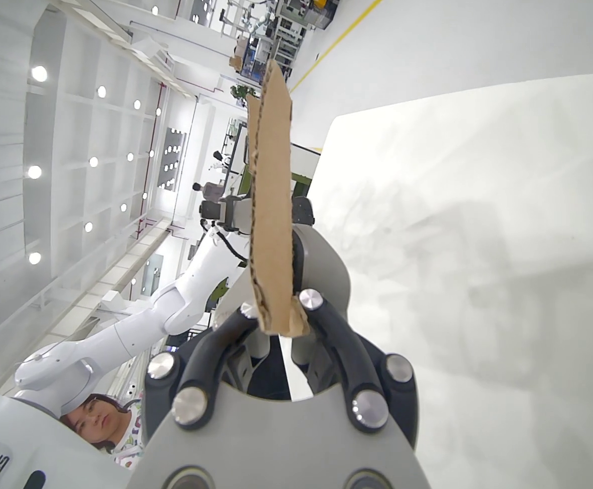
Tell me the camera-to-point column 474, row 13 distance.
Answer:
~3.2 ft
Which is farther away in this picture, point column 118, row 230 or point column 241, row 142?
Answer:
point column 118, row 230
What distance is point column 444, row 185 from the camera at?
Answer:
~0.8 ft
